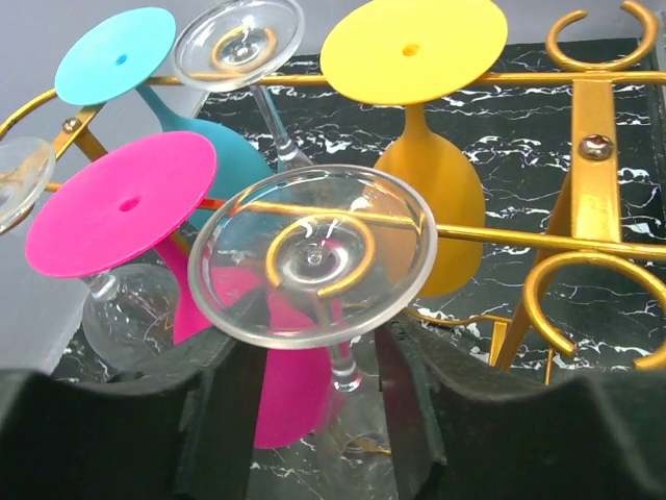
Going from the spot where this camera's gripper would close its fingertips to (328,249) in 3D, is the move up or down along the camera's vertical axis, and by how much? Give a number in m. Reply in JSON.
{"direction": "up", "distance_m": 0.020}

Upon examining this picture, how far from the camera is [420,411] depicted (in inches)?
3.06

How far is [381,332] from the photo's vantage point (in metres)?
0.13

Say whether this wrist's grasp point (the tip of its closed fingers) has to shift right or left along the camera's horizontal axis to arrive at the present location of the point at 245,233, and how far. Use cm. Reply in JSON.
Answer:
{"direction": "left", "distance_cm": 2.3}

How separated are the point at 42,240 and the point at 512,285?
43.5 cm

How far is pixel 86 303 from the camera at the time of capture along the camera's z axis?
0.24 metres

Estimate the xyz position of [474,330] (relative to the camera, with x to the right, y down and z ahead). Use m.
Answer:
(0.158, 0.083, 0.433)

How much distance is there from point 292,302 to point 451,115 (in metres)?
0.58

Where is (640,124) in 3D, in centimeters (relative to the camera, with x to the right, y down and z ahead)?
(40.7, -16.5, 52.0)

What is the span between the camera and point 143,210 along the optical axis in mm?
144

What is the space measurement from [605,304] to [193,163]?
43.8cm

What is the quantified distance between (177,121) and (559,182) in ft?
1.49

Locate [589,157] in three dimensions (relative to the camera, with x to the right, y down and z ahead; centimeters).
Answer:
(8.2, -2.9, 12.5)

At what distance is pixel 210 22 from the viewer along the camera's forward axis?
8.37 inches

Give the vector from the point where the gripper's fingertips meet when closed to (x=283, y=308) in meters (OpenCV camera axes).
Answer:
(-0.009, -0.004, -0.042)

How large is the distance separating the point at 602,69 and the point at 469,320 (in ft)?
1.07

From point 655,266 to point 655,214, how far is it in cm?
6.9

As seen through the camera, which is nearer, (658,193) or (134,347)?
(134,347)

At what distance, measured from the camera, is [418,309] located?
1.509 feet

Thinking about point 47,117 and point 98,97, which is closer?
point 98,97

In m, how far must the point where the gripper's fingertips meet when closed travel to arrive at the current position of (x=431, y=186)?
0.11

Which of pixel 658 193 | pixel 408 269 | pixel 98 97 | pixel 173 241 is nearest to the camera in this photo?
pixel 408 269

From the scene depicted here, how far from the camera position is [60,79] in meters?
0.23

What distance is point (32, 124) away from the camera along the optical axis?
50.9 centimetres

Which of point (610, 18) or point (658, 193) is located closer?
point (658, 193)

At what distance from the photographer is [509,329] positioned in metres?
0.24

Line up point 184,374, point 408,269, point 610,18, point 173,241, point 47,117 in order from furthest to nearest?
1. point 610,18
2. point 47,117
3. point 173,241
4. point 408,269
5. point 184,374
